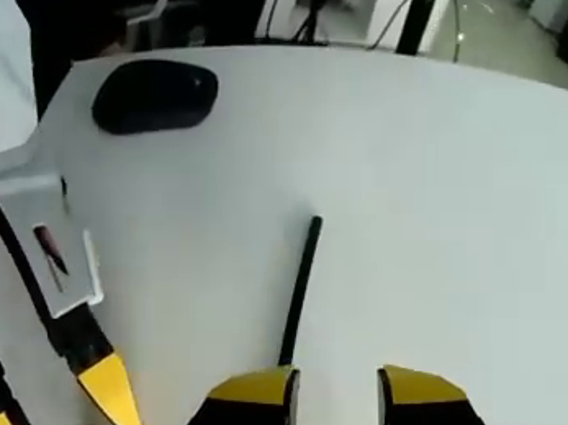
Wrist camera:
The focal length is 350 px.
Is the dark mouse at column 154, row 93 farther from the camera than point column 383, row 298, or is it the other way around? Return JSON. Answer: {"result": "dark mouse at column 154, row 93"}
What distance separates point column 547, row 98 from the camera, in cm? Return JSON. Answer: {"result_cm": 32.3}
Who's closer to the camera, point column 555, row 203 or point column 233, row 329? Return JSON. Answer: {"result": "point column 233, row 329"}
